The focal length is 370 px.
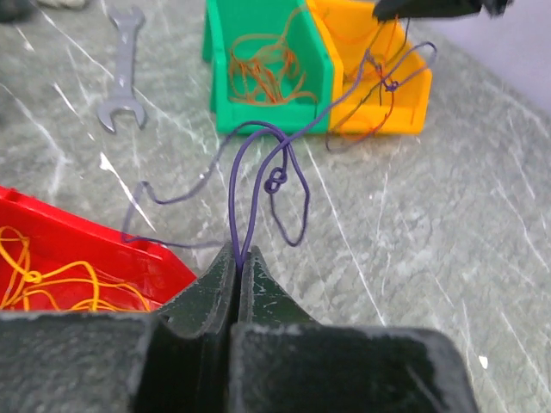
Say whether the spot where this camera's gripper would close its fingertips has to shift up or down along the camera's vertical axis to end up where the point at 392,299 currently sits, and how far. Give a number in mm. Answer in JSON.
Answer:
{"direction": "down", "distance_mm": 66}

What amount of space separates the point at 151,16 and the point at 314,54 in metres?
0.244

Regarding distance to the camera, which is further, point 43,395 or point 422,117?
point 422,117

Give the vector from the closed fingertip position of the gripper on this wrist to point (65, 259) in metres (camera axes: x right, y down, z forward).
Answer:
(-0.143, 0.021, 0.117)

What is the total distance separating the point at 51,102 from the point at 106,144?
8.0 cm

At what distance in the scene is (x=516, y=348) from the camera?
0.343 m

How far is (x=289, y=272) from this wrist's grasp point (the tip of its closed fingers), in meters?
0.189

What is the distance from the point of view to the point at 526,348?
1.137ft

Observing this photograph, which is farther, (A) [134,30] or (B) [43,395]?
(A) [134,30]

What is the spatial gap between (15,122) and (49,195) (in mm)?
96

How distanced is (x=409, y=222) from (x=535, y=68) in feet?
1.370

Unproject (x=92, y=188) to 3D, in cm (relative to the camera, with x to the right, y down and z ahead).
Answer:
(-16.7, -1.7, 33.0)

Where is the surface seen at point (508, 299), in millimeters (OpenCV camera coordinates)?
(229, 92, 372)

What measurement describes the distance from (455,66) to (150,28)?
0.468 meters

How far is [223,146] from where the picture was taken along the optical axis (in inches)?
15.48

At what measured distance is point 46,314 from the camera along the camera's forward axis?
0.034m

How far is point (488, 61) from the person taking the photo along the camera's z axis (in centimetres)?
65.1

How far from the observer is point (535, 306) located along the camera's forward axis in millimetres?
375

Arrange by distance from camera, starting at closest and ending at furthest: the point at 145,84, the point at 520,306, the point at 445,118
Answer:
the point at 520,306 < the point at 145,84 < the point at 445,118

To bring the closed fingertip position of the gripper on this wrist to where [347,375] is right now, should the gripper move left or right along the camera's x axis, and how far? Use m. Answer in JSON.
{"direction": "right", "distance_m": 0.019}

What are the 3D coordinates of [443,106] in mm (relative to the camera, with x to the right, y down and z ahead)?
(237, -142, 533)

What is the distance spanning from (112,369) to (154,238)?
11.90 inches

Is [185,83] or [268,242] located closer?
[268,242]

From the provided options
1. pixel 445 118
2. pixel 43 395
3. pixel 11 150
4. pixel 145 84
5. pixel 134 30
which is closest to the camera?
pixel 43 395

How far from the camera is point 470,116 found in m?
0.533

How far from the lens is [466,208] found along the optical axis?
16.89 inches

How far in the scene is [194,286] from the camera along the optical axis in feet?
0.317
